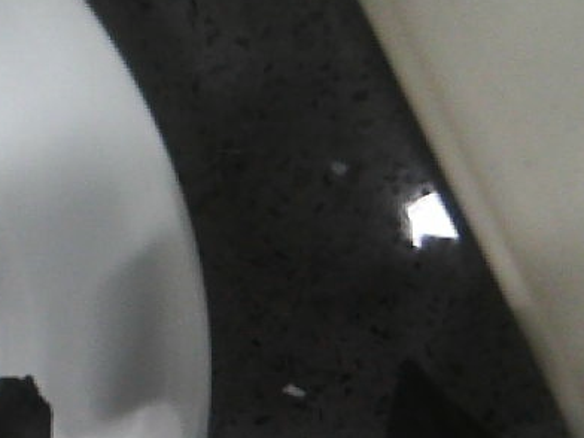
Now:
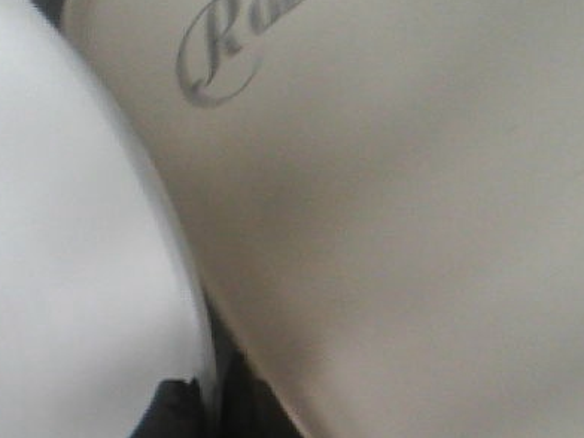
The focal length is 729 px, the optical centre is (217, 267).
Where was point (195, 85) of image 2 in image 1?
out of view
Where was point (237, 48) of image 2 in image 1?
out of view
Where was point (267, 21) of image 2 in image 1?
out of view
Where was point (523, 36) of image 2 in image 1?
out of view
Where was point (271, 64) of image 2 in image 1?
out of view
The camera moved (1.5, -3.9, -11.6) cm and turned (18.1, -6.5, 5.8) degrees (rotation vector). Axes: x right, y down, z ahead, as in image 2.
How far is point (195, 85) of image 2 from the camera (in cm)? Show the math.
Match in image 1: out of view, so can't triangulate
Depth ≈ 24.4 cm
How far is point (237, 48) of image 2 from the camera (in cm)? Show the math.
Match in image 1: out of view, so can't triangulate
Depth ≈ 24.0 cm
